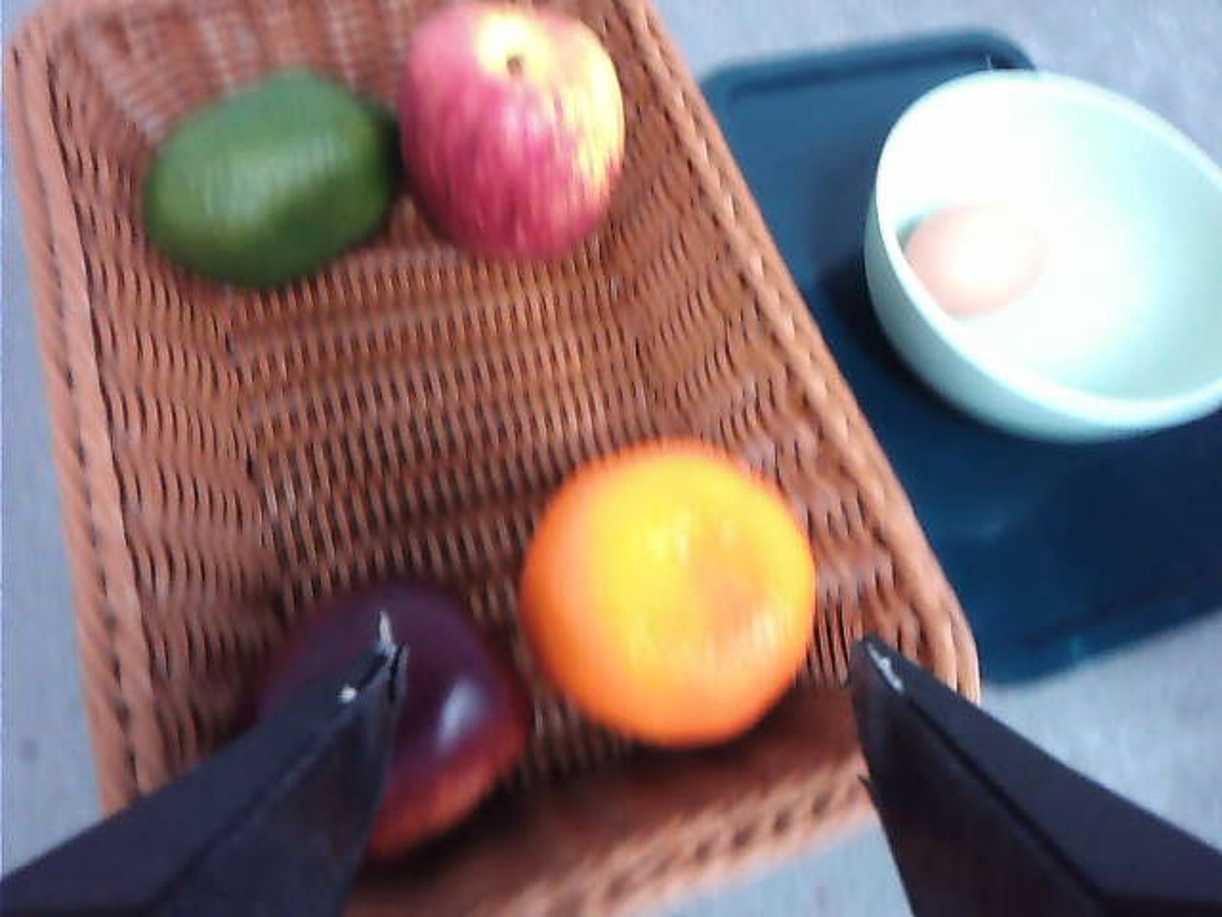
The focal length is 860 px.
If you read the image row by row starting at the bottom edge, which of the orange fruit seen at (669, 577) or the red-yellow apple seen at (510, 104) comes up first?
the orange fruit
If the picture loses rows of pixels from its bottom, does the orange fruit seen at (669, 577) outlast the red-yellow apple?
no
